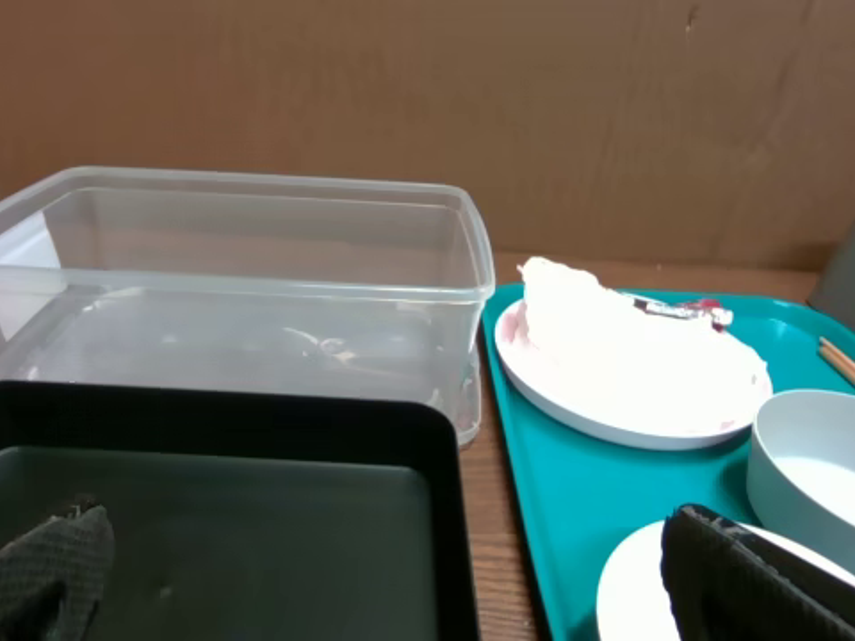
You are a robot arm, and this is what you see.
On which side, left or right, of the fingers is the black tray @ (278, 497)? Left.
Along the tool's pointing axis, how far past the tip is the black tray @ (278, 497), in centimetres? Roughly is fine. 17 centimetres.
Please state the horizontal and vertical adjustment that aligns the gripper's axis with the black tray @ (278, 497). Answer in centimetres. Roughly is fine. Left 6 centimetres, down 15 centimetres.
